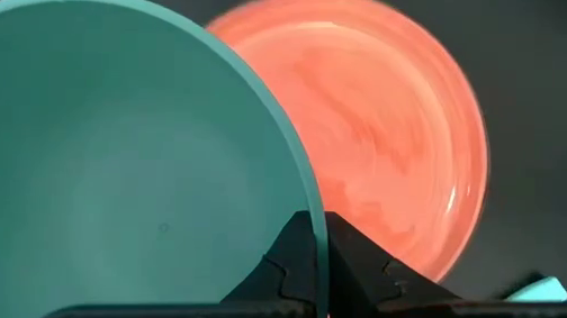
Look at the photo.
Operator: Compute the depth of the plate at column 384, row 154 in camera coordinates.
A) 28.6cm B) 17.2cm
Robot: A
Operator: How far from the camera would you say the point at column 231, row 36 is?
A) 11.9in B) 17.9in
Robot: A
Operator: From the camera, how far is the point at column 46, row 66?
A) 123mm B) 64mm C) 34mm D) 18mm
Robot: A
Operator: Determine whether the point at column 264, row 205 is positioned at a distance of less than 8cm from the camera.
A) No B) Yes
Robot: A
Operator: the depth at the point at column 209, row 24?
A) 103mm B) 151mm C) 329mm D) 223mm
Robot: C
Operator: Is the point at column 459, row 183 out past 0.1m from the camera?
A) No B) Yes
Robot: B
